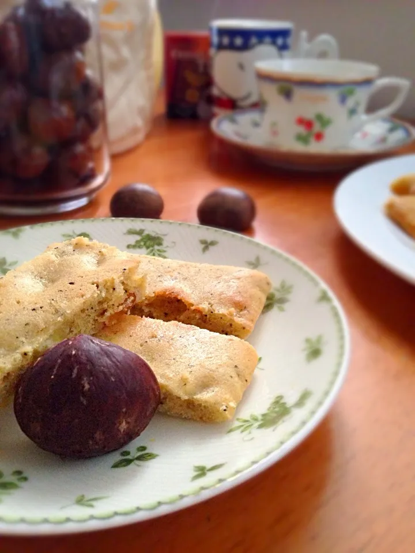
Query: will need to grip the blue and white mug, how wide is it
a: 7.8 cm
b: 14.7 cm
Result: a
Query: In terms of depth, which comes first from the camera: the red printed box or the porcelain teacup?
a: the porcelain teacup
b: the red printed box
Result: a
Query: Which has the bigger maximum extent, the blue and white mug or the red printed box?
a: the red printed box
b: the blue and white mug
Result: b
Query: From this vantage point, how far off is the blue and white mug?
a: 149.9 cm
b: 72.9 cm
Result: b
